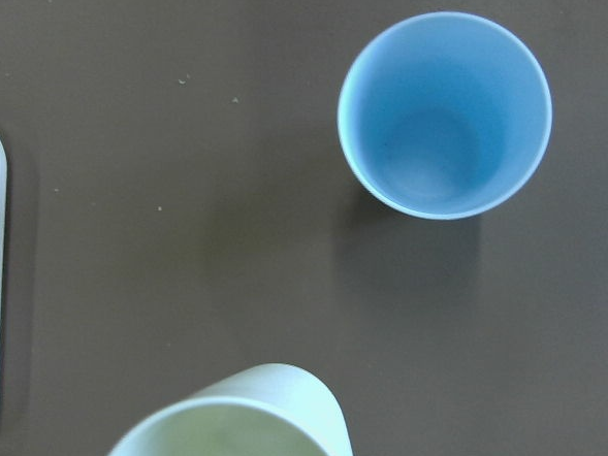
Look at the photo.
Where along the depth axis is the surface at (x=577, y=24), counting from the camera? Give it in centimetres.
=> Estimated at 24.2 cm.
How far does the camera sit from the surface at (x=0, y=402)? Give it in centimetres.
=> I'd say 31.0 cm.
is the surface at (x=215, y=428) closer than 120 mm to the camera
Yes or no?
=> no
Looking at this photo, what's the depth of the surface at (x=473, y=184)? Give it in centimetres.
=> 24.9 cm, roughly.
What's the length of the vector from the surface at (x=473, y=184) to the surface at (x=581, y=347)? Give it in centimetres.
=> About 9.9 cm apart.
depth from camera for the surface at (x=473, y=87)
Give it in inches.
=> The surface at (x=473, y=87) sits about 8.6 in away.
